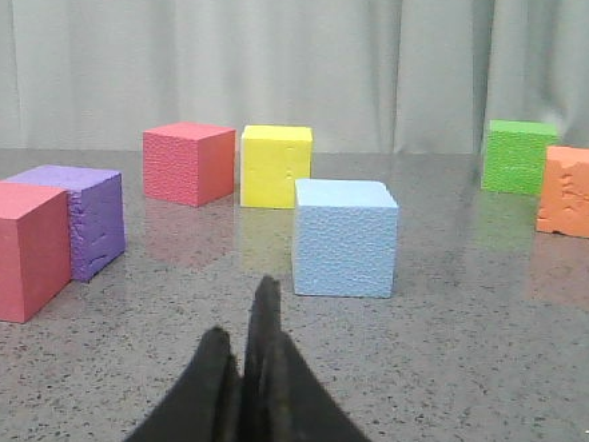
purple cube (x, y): (79, 216)
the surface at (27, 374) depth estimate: 30.3 cm
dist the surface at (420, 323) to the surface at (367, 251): 5.2 cm
